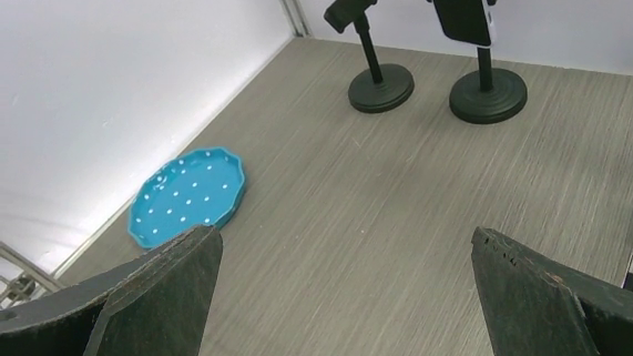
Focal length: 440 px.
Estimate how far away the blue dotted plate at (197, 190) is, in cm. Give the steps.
Real size ~ 19.3 cm
Edge pixels: (129, 212), (244, 178)
Size in the image = sqrt((244 - 129)**2 + (212 - 178)**2) = 120 px
Distance = focal length * real size / size in the image = 440 * 19.3 / 120 = 70.8 cm
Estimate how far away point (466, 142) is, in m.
0.612
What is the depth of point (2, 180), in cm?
60.4
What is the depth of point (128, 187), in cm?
76.1
